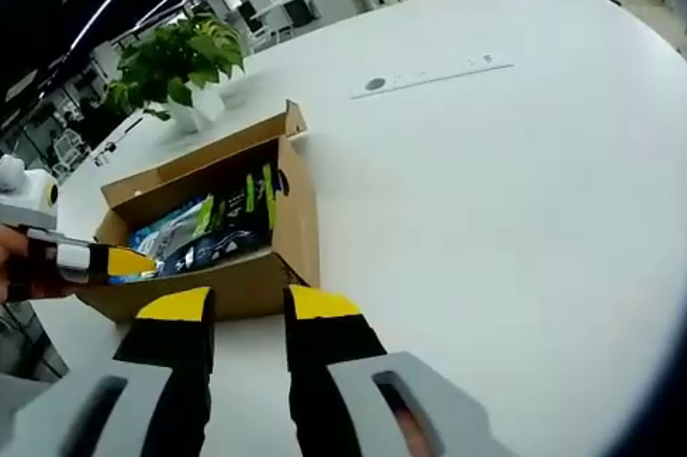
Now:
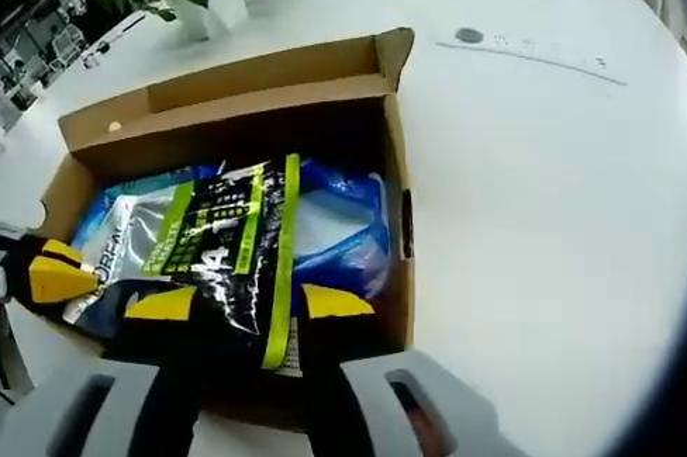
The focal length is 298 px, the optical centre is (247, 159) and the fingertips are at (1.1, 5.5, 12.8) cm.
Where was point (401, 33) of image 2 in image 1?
[291, 105]
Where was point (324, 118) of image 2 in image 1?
[252, 158]
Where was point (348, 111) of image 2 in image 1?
[262, 153]
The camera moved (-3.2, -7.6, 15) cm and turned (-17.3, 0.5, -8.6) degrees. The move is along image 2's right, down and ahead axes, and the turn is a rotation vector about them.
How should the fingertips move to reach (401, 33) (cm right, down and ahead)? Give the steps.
Match in image 1: (291, 105)
Lens distortion: too large to triangulate
Depth ≈ 14.3 cm
Right of the camera ≈ 8.8 cm
Down from the camera ≈ -7.3 cm
From the fingertips = (right, down, depth) - fingertips = (8.8, -7.3, 14.3) - (1.1, 5.5, 12.8) = (7.7, -12.8, 1.5) cm
Is that point where the fingertips would close? no
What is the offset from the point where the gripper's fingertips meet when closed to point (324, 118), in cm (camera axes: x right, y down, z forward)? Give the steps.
Match in image 1: (252, 158)
Lens distortion: small
With the camera's turn undone = (252, 158) rotated by (17.3, -0.5, 8.6) degrees = (257, 66)
Parallax in x = 257 - 324 = -67 px
Pixels from centre = 257 - 247 = 10 px
Depth = (focal length * move right - pixels from centre * move ahead) / parallax = (298 * (-3.2) - 10 * 15) / (-67) = (-953.6 - 150) / (-67) = -1103.6 / (-67) = 16.5 cm
Right of the camera = (x - centre x) * depth / focal length = (324 - 247) * 16.5 / 298 = 4.3 cm
Down from the camera = (y - centre y) * depth / focal length = (118 - 159) * 16.5 / 298 = -2.3 cm
From the fingertips = (right, down, depth) - fingertips = (4.3, -2.3, 16.5) - (1.1, 5.5, 12.8) = (3.2, -7.8, 3.7) cm
Is that point where the fingertips would close? no
